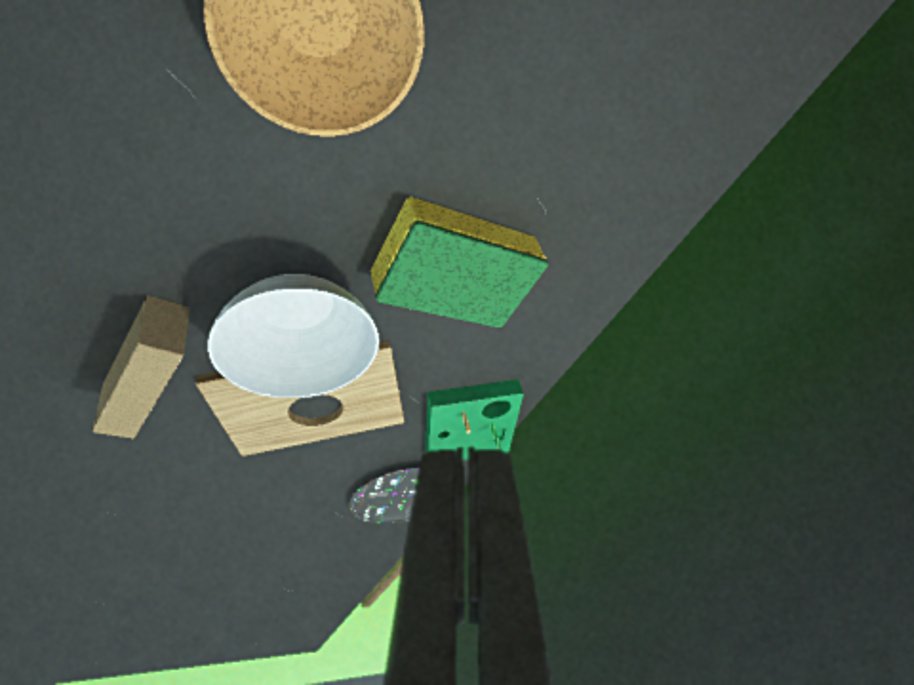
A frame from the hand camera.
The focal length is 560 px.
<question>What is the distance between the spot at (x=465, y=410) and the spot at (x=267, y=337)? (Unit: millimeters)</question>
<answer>215 mm.</answer>
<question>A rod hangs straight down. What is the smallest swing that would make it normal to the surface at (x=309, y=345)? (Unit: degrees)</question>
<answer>49°.</answer>
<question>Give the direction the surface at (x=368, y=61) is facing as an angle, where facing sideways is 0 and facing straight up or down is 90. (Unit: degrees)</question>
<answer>48°.</answer>
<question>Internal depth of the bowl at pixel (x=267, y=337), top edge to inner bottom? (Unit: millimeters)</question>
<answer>46 mm.</answer>
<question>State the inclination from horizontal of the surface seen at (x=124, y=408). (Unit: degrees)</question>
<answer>0°.</answer>
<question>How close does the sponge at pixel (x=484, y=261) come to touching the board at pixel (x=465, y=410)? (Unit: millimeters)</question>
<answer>121 mm.</answer>
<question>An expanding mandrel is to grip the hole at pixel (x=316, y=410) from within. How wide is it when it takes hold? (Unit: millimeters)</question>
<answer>51 mm.</answer>
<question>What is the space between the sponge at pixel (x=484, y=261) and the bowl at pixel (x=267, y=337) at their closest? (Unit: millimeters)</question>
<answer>10 mm.</answer>
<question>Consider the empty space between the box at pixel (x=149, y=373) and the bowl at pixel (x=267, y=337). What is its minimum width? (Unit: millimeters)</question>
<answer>17 mm.</answer>
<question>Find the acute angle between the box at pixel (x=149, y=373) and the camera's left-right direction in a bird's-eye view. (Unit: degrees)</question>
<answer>52°.</answer>
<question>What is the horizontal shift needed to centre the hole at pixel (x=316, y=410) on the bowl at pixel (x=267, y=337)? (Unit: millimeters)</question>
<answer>136 mm.</answer>
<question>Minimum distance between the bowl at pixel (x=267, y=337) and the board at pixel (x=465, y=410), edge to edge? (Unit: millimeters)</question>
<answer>126 mm.</answer>
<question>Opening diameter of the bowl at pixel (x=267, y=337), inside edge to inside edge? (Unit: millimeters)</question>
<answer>113 mm.</answer>
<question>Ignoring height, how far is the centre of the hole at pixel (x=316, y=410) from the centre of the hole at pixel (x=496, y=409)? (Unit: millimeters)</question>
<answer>181 mm.</answer>
